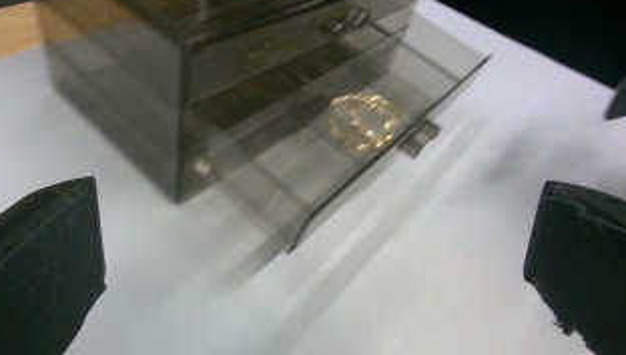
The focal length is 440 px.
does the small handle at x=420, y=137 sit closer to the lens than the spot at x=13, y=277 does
Nope
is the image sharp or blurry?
Somewhat blurry, looks like motion blur.
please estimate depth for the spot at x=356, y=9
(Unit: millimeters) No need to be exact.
269mm
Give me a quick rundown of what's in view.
A smoky see-through plastic drawer unit sits on a white surface, with one drawer pulled open and a gold-coloured chain or beaded piece of jewellery in it. Two dark gripper fingers show at the left and right edges. The top right corner of the background is dark, and there's a bit of brown surface at the top left.
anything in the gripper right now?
No, nothing between the fingers.
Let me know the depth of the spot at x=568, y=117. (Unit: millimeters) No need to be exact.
425mm
